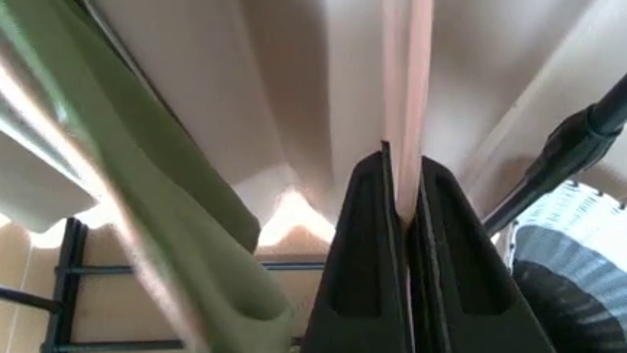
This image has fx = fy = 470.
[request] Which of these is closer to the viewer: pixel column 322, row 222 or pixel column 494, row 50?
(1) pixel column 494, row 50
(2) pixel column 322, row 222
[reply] 1
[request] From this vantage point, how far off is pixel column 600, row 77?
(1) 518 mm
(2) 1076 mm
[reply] 1
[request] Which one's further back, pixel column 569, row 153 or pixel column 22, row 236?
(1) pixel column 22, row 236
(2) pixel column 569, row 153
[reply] 1
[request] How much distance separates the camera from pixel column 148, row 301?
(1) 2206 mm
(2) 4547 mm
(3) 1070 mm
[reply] 3
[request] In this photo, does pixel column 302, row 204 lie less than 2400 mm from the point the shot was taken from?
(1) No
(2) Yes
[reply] 2
